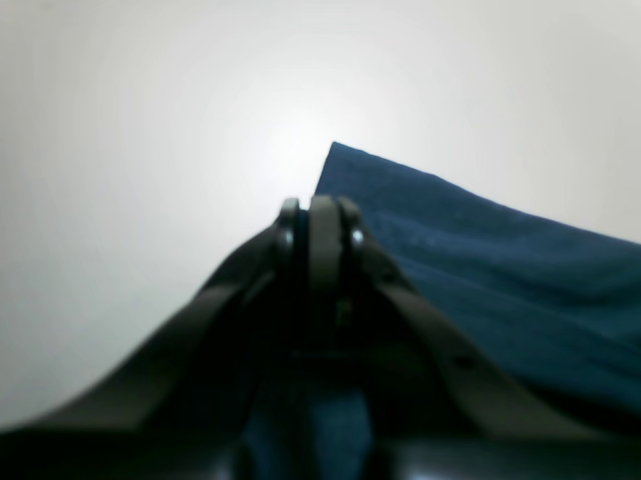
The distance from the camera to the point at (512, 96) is 8.2 inches.
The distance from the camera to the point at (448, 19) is 8.6 inches.
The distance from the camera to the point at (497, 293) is 6.5 inches.
